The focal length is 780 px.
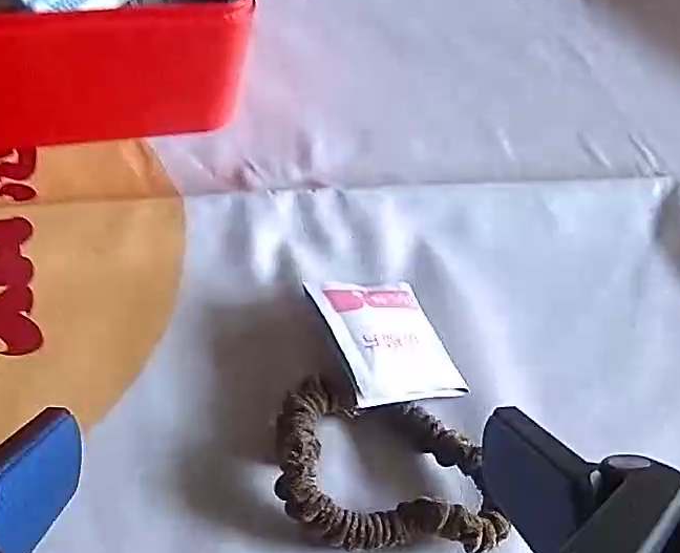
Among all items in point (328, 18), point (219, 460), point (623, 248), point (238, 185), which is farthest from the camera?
point (328, 18)

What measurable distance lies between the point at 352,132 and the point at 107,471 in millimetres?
189

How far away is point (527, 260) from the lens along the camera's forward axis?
31.6 centimetres

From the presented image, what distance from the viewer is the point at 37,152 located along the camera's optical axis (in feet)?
0.954

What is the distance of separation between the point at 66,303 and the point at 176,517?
0.270 ft

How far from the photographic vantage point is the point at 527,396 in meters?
0.274

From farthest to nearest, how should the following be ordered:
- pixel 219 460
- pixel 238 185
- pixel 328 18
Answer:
pixel 328 18, pixel 238 185, pixel 219 460

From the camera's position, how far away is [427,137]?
356 millimetres

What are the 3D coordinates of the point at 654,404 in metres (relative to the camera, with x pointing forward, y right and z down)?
(0.287, 0.123, 0.051)

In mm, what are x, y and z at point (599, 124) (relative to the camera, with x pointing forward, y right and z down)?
(404, 141, -81)

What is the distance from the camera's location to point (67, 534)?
0.202 metres

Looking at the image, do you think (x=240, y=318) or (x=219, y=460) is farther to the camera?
(x=240, y=318)

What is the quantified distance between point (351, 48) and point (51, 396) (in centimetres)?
24.0

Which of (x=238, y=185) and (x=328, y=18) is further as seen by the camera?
(x=328, y=18)

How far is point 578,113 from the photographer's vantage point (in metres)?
0.405

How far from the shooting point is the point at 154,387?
0.240 metres

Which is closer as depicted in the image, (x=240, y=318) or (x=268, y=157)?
(x=240, y=318)

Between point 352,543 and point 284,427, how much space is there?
0.041 metres

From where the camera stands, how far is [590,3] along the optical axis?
0.498 m

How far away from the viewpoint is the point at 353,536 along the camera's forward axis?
21.8 cm

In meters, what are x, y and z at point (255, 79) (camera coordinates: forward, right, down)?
(0.353, -0.039, -0.091)

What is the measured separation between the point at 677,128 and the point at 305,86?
225mm
